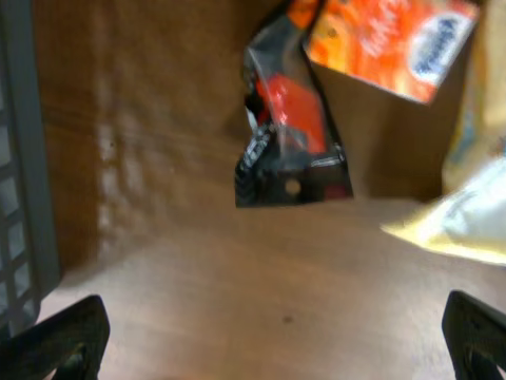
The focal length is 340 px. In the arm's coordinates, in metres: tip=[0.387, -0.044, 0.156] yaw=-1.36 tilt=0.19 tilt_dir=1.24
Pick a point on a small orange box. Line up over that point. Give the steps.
Small orange box: pixel (388, 41)
Spot straight below the gripper: (311, 169)
Gap right in the picture: about 0.039 m
Gap up in the picture: about 0.077 m
Picture right, in the arm's axes = (cos(yaw), sin(yaw)) = (cos(-1.36), sin(-1.36)) = (0.209, -0.978)
Picture up, in the arm's axes = (-sin(yaw), cos(yaw)) = (0.978, 0.209)
Move = gap right * picture right + gap up * picture up = 0.039 * (0.209, -0.978) + 0.077 * (0.978, 0.209) = (0.083, -0.022) m
Goal = tip + move = (0.387, -0.044) + (0.083, -0.022) = (0.470, -0.066) m
Distance to move = sqrt(0.083^2 + (-0.022)^2) = 0.086 m
Lined up before moving (within 0.02 m)? 0.086 >= 0.02, so no
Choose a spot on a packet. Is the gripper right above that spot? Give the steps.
Packet: pixel (292, 165)
Spot straight below the gripper: (311, 169)
Gap right in the picture: about -0.012 m
Gap up in the picture: about 0.003 m
Picture right, in the arm's axes = (cos(yaw), sin(yaw)) = (cos(-1.36), sin(-1.36)) = (0.209, -0.978)
Picture up, in the arm's axes = (-sin(yaw), cos(yaw)) = (0.978, 0.209)
Move = gap right * picture right + gap up * picture up = -0.012 * (0.209, -0.978) + 0.003 * (0.978, 0.209) = (0.000, 0.012) m
Goal = tip + move = (0.387, -0.044) + (0.000, 0.012) = (0.387, -0.032) m
Distance to move = sqrt(0.000^2 + 0.012^2) = 0.012 m
Lined up (within 0.02 m)? 0.012 < 0.02, so yes
